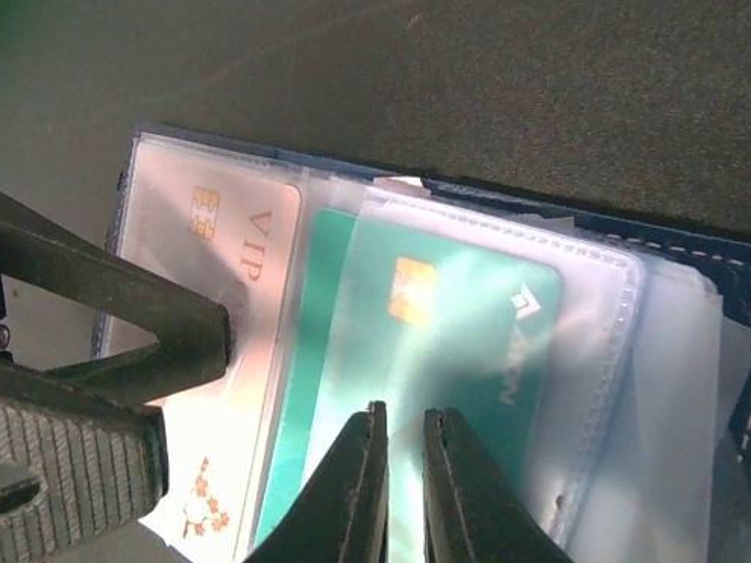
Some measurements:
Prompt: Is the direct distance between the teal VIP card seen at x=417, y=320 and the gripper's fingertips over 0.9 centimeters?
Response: yes

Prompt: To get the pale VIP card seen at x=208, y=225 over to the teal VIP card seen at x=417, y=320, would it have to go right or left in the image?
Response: right

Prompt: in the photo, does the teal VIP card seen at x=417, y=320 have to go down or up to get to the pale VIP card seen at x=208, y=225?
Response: up

